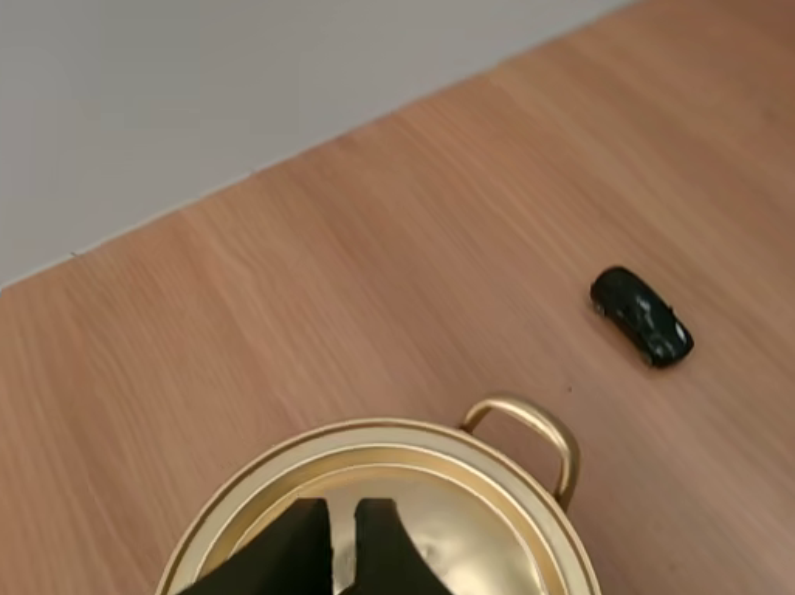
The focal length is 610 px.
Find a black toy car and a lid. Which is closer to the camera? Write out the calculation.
Black toy car: at (623, 298), depth ≈ 34.4 cm
Lid: at (488, 530), depth ≈ 24.3 cm
Depths: 24.3 < 34.4
Closer to the camera: lid
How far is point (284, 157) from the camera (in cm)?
44.5
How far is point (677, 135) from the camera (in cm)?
43.3
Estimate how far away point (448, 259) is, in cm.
39.0
